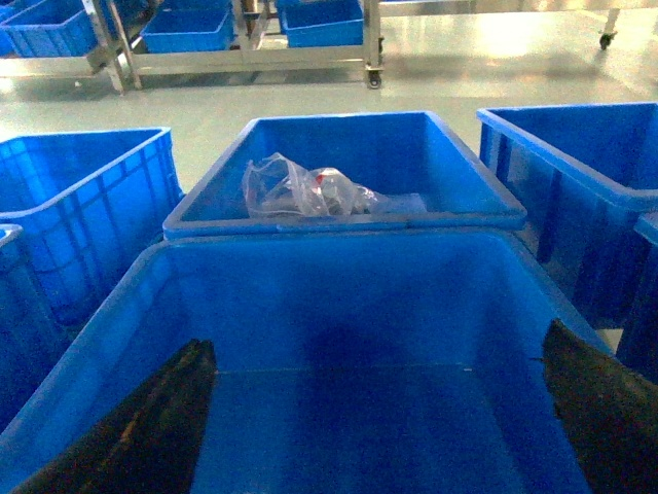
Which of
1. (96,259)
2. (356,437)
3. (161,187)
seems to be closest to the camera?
(356,437)

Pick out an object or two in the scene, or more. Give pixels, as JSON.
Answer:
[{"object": "crumpled clear plastic bag", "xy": [308, 190]}]

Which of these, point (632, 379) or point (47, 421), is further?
point (47, 421)

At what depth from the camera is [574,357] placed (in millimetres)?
87

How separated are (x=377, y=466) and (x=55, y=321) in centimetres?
38.5

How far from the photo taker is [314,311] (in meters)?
0.403

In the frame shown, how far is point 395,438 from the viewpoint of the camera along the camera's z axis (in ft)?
1.206

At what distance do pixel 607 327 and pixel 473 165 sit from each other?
23.5 centimetres

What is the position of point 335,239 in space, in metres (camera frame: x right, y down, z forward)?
(-0.003, -0.015, 0.370)

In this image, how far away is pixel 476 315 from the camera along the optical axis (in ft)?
1.274

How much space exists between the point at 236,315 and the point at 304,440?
0.133 m

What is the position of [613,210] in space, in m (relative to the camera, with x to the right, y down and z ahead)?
(0.265, -0.044, 0.396)

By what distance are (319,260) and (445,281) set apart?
0.390 feet

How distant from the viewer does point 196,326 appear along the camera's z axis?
40.5 cm

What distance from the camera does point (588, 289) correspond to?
1.502 ft

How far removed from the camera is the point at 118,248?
60.7 centimetres

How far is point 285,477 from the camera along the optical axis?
0.344 metres

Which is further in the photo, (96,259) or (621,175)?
(621,175)
